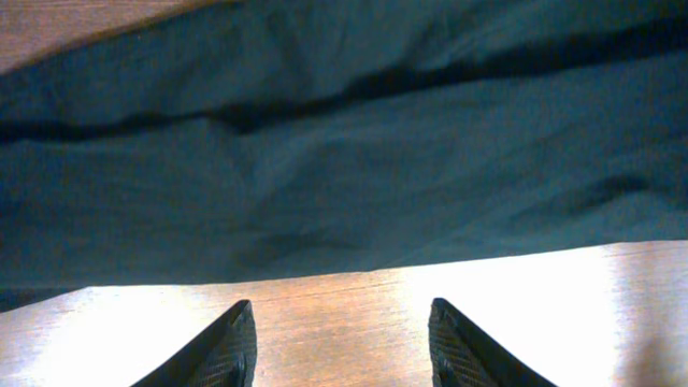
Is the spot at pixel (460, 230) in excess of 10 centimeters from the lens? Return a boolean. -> true
